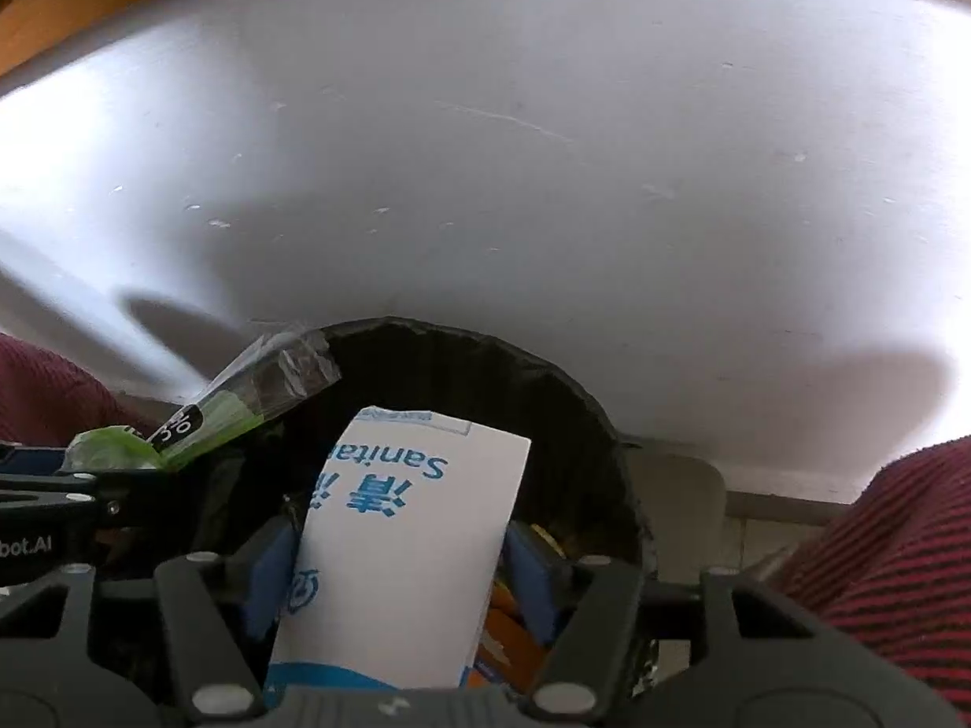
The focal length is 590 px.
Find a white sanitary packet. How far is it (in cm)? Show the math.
Pixel: (404, 542)
Endpoints: (299, 544), (489, 593)
Size in pixels = √((489 − 299)² + (593 − 544)²) = 196 px
Actual size ≈ 4.7 cm
Distance = focal length × actual size ÷ size in pixels = 590 × 4.7 ÷ 196 = 14.1 cm
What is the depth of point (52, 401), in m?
0.335
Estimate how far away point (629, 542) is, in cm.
21.8
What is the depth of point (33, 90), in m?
0.250
